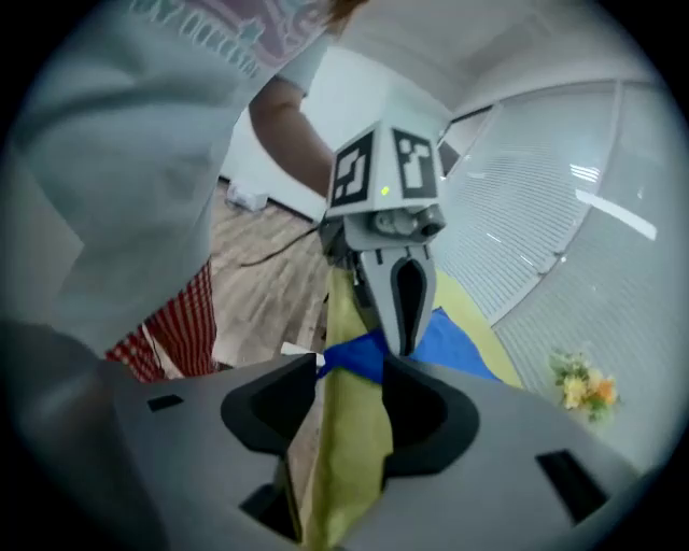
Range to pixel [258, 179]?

193.3cm

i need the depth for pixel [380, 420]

9.4cm

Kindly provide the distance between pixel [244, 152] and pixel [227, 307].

218.5cm

